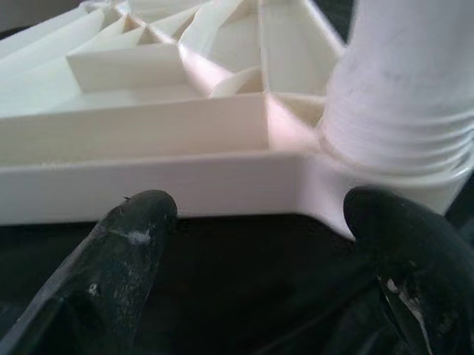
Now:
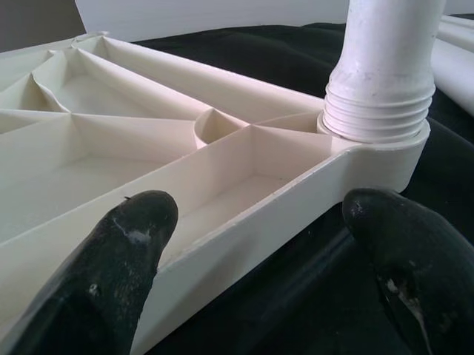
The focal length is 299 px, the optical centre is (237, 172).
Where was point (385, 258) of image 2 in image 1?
on the gripper
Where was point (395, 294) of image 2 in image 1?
on the gripper
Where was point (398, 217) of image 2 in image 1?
on the gripper
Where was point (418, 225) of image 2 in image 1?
on the gripper
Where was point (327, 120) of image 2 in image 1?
moved
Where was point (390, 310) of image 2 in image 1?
on the gripper
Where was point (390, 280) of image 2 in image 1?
on the gripper
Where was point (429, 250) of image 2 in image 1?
on the gripper
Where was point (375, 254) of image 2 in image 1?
on the gripper
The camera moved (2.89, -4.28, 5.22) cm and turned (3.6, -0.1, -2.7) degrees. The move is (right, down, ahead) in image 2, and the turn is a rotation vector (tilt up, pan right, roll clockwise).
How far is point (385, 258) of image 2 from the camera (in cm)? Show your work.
Same point in image 1: it moves with the camera, so can't triangulate
Estimated depth ≈ 7.3 cm
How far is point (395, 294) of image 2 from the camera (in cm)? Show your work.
Same point in image 1: it moves with the camera, so can't triangulate
Estimated depth ≈ 7.0 cm
